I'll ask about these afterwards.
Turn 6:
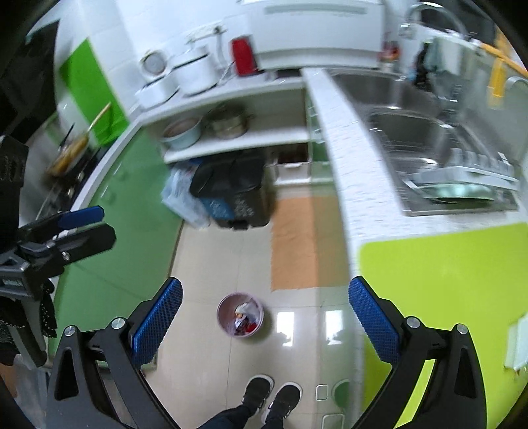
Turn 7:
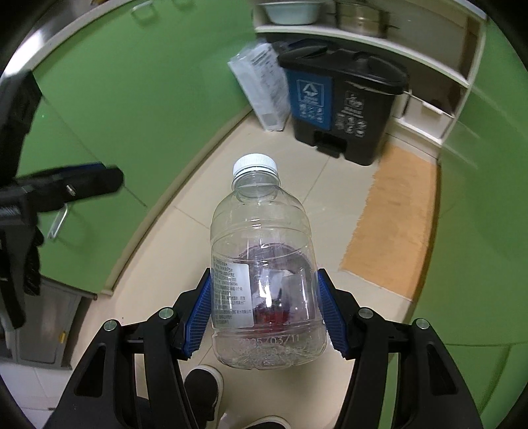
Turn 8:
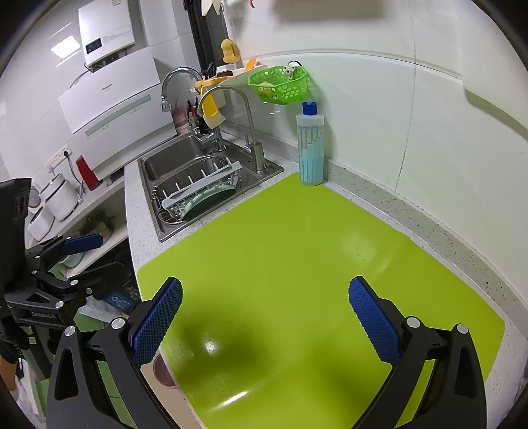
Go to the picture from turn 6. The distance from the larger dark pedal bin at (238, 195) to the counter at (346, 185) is 78 cm.
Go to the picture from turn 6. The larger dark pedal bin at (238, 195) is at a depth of 101 cm.
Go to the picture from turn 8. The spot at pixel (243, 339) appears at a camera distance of 28 cm.
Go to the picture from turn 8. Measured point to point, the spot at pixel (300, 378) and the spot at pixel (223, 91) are 94 cm apart.
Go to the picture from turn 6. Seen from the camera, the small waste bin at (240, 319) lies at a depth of 94 cm.
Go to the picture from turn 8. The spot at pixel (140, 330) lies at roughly 6 cm from the camera.
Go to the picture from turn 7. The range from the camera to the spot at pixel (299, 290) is 9 cm.
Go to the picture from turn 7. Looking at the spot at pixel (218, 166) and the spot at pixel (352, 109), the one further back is the spot at pixel (218, 166).
